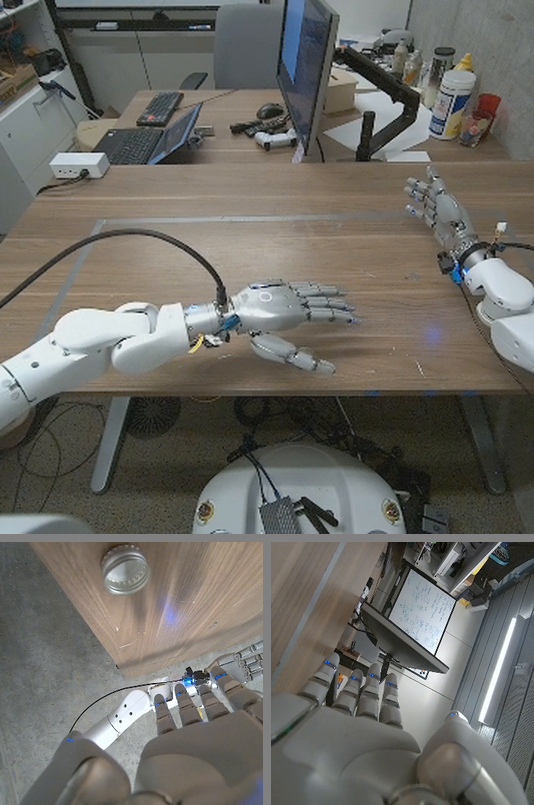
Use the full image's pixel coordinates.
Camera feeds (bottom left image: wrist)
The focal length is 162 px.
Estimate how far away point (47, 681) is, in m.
0.822
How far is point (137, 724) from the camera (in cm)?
83.2
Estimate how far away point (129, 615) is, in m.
0.223
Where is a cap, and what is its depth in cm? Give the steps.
Location: (125, 571)
Edges: (102, 573), (149, 566)
Size in pixels = sqrt((149 - 102)^2 + (573 - 566)^2) = 48 px
Real size: about 3.6 cm
Depth = focal length * real size / size in pixels = 162 * 3.6 / 48 = 12.2 cm
